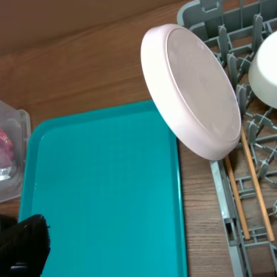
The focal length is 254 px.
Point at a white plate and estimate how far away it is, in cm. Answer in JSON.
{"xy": [189, 90], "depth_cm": 27.1}
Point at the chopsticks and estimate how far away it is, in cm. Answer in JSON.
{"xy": [257, 187], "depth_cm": 35.1}
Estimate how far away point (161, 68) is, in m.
0.253
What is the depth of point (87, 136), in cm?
49.2
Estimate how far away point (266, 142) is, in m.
0.386
